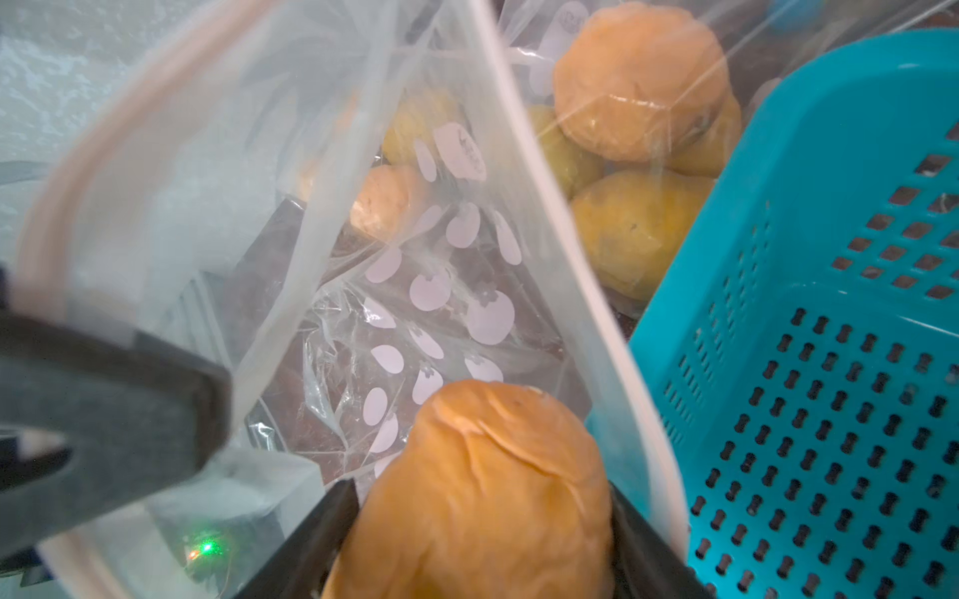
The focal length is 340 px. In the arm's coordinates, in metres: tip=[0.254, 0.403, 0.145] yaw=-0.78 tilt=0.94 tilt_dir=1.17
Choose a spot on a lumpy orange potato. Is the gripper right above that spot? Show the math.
Lumpy orange potato: at (487, 482)
Where the gripper would land: (470, 494)
Offset right in the picture ≈ 0.016 m
Offset up in the picture ≈ 0.005 m
Picture right, in the arm's axes = (cos(yaw), sin(yaw)) = (cos(-0.78), sin(-0.78)) = (0.711, -0.703)
Picture up, in the arm's axes = (-sin(yaw), cos(yaw)) = (0.703, 0.711)
Move = offset right × picture right + offset up × picture up = 0.016 × (0.711, -0.703) + 0.005 × (0.703, 0.711) = (0.015, -0.008) m
New position = tip + move = (0.254, 0.403) + (0.015, -0.008) = (0.269, 0.395) m
Length of the move = √(0.015² + (-0.008)²) = 0.017 m
Lined up (within 0.02 m)? 0.017 < 0.02, so yes
